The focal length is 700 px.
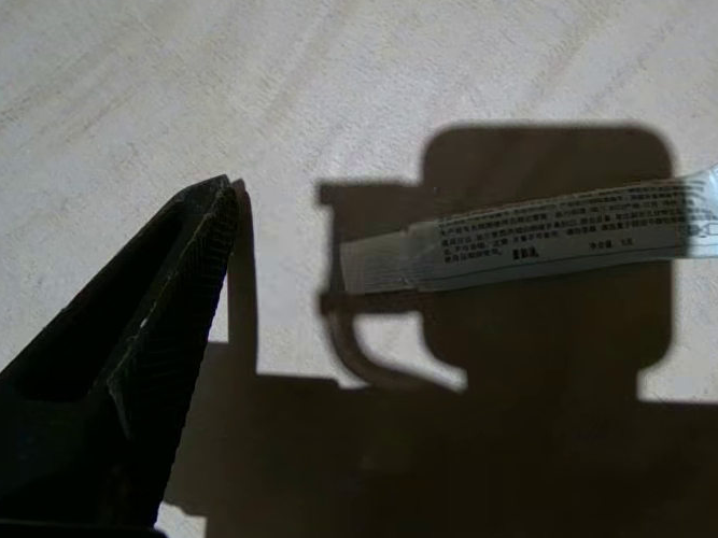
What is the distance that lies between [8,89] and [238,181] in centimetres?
4.5

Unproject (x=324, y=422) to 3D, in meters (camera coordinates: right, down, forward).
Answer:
(-0.005, 0.026, 0.123)

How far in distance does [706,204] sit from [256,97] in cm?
7.9

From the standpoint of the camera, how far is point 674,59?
111 millimetres

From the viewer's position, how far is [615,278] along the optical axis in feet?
0.374

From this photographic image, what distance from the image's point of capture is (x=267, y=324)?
124mm

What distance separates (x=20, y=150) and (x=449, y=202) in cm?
7.7

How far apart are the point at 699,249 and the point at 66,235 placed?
109 millimetres

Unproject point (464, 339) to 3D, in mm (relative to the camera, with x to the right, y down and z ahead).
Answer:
(18, 12, 118)

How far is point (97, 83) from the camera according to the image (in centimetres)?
12.7

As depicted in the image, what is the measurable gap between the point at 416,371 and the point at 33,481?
6.6 centimetres

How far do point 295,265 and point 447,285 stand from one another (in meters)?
0.027

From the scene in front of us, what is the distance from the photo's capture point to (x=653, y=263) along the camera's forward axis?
0.370 ft

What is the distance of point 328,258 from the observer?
0.121m

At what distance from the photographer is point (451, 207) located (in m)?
0.118

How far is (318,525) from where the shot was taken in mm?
123

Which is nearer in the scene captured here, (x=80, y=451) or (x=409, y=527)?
(x=80, y=451)

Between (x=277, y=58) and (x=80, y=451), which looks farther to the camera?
(x=277, y=58)

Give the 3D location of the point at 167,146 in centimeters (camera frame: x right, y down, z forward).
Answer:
(-3.3, -2.2, 12.5)

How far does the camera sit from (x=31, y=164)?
0.129 metres

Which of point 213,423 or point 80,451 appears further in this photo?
point 213,423
